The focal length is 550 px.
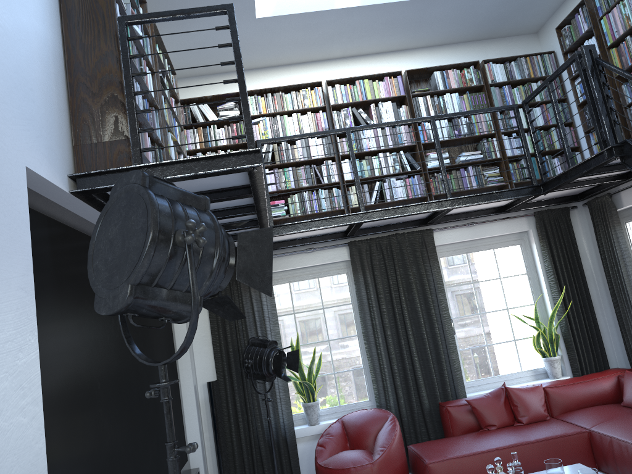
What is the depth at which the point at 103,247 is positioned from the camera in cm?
144

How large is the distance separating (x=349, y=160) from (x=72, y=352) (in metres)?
3.80

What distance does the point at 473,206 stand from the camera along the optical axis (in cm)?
571

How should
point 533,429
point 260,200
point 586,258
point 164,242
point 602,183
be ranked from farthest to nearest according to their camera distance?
1. point 586,258
2. point 602,183
3. point 533,429
4. point 260,200
5. point 164,242

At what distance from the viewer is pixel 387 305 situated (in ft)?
18.8

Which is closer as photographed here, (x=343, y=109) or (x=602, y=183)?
(x=602, y=183)

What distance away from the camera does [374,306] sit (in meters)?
5.68

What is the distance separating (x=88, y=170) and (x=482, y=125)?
4.46 m

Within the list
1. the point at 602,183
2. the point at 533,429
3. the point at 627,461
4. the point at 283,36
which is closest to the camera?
the point at 627,461

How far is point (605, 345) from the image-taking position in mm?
5882

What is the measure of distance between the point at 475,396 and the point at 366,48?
396 cm

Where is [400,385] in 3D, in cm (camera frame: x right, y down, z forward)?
(85, 173, 555)

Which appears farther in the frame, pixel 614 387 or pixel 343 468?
pixel 614 387

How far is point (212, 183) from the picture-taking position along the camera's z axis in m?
3.20

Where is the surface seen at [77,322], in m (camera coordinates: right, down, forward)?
(-1.23, 0.56, 2.83)

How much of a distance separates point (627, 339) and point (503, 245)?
60.2 inches

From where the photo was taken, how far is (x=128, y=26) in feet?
11.0

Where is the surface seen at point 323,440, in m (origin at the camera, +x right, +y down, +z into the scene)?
(0.07, 2.10, 5.08)

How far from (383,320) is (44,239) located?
3787 millimetres

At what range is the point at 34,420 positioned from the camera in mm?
1945

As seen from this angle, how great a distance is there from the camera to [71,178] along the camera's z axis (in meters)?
2.70

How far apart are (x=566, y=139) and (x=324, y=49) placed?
108 inches

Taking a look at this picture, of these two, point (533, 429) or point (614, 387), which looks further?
point (614, 387)
